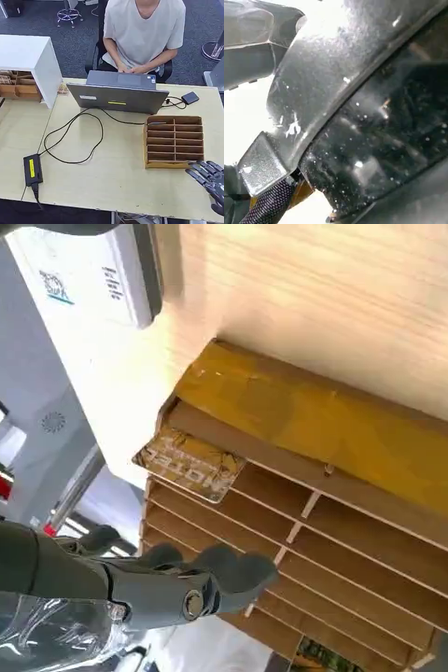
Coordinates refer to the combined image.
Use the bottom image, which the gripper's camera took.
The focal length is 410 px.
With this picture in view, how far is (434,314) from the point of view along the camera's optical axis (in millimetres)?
191

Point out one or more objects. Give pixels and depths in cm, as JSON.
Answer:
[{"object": "card", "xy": [194, 462], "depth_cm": 23.0}]

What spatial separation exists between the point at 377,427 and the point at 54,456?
4.713ft

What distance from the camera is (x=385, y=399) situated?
25.1cm

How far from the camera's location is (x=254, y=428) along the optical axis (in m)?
0.24

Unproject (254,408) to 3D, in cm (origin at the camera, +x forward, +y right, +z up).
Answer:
(24.7, 1.7, 2.4)

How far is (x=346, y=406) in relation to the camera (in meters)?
0.25

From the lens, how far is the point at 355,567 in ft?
0.85

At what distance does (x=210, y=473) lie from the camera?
225mm

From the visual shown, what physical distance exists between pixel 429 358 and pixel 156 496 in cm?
19.1

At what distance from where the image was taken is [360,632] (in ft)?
0.94

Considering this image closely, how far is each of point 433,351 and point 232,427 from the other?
106mm

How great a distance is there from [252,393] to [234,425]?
2.4 centimetres

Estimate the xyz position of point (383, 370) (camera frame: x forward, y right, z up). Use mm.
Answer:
(233, 84, 42)

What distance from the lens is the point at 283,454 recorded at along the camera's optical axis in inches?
9.25
